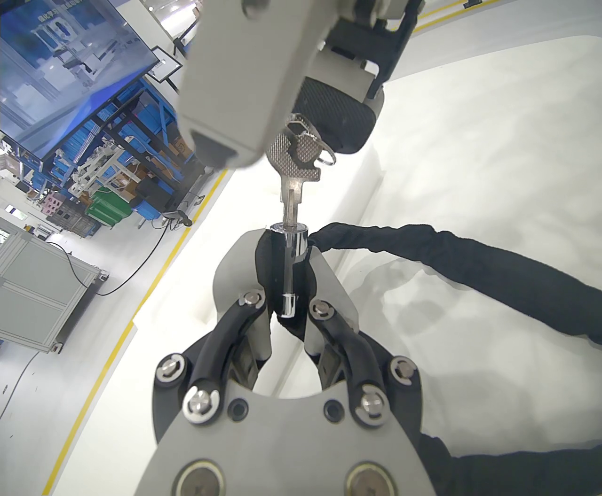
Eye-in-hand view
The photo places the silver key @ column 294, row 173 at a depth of 9.7 cm.
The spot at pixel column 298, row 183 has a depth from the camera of 10.1 cm.
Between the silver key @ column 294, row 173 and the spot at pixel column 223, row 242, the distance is 22.4 cm.
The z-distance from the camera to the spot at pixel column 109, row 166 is 205.9 cm.
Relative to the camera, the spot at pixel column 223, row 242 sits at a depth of 30.1 cm.
